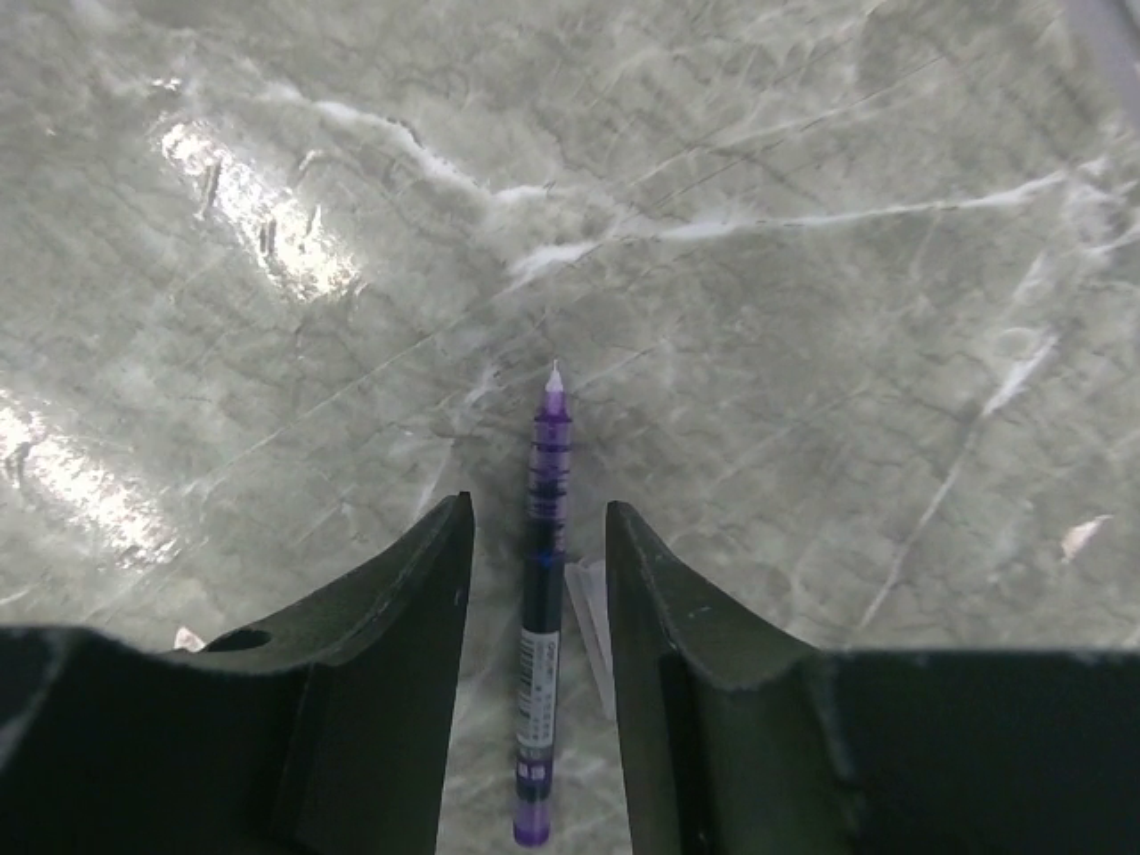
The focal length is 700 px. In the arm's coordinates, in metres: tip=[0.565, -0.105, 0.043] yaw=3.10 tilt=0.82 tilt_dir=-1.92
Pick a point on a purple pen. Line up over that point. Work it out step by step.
Purple pen: at (544, 565)
Where the gripper would land: (521, 499)
Error right in the image ≈ 0.005 m
Error up in the image ≈ -0.016 m
Image right, in the arm's axes = (cos(yaw), sin(yaw)) = (cos(3.10), sin(3.10)) = (-0.999, 0.042)
Image up, in the arm's axes = (-sin(yaw), cos(yaw)) = (-0.042, -0.999)
Move = error right × image right + error up × image up = 0.005 × (-0.999, 0.042) + (-0.016) × (-0.042, -0.999) = (-0.004, 0.016) m
Goal = tip + move = (0.565, -0.105) + (-0.004, 0.016) = (0.561, -0.089) m
Length of the move = √((-0.004)² + 0.016²) = 0.016 m
Lined up to begin with (within 0.02 m)? 0.016 < 0.02, so yes
